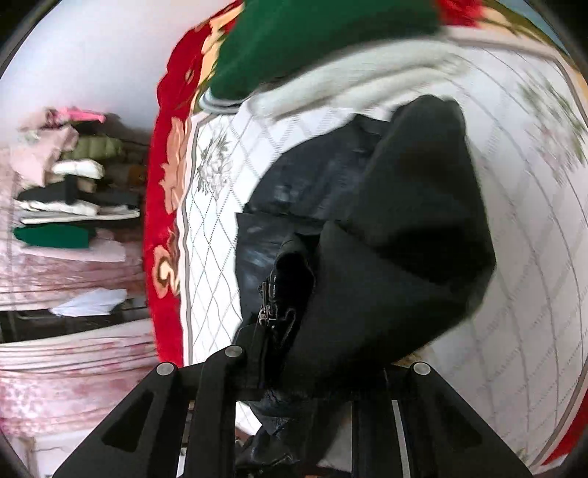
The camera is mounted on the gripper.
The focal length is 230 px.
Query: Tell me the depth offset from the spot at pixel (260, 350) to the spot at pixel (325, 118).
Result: By about 20 cm.
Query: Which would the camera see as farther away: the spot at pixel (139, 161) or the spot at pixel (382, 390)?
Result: It's the spot at pixel (139, 161).
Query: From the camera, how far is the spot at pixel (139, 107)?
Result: The depth is 101 cm.
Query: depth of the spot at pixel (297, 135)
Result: Approximately 31 cm.
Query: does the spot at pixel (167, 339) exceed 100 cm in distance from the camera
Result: no
